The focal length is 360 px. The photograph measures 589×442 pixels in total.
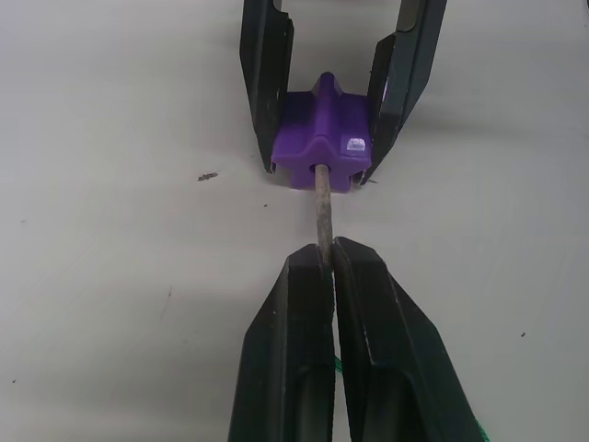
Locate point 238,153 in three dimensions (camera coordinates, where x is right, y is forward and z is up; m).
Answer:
(-0.021, 0.136, 0.025)

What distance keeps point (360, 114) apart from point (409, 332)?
0.08 m

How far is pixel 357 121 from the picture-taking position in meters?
0.12

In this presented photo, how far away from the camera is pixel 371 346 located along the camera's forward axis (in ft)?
0.20

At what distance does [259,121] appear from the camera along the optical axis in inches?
4.49

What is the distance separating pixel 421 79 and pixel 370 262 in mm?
65

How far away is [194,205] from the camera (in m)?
0.13

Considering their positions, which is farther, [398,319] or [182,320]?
[182,320]

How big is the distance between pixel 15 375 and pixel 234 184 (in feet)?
0.29

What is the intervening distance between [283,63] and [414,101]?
4.2 cm

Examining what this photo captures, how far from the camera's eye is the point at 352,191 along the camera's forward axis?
132 millimetres

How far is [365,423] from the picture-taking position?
0.06 metres

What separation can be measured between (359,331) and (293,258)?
0.03 meters

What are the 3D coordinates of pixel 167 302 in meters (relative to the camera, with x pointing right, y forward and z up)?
(-0.040, 0.114, -0.026)

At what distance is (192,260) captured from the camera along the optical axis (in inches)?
4.70

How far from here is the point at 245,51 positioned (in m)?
0.11

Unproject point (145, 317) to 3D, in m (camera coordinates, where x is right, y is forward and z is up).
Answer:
(-0.047, 0.112, -0.030)

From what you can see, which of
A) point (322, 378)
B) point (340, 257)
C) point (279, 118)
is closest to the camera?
point (322, 378)

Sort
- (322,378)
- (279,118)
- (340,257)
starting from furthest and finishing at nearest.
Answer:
(279,118), (340,257), (322,378)

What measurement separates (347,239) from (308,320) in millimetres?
35

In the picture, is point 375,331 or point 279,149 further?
point 279,149

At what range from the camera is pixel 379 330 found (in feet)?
0.21

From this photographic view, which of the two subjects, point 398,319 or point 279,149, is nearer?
point 398,319
